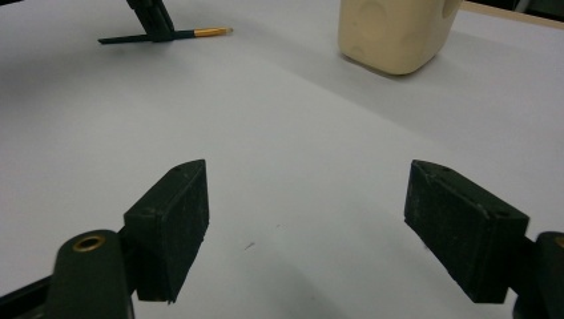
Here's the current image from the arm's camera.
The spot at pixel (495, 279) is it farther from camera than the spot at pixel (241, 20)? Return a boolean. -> False
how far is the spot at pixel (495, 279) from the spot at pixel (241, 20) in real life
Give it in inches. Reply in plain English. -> Around 14.4 inches.
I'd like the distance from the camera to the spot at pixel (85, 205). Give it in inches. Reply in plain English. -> The camera is 7.0 inches from the spot at pixel (85, 205).
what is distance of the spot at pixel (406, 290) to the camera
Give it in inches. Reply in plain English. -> I'd estimate 5.3 inches.
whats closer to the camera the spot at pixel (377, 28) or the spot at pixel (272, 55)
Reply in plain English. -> I'd say the spot at pixel (377, 28).
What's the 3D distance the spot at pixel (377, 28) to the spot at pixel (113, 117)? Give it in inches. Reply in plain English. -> About 8.9 inches, straight-line.
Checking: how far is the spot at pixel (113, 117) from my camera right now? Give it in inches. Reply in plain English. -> I'd say 9.3 inches.
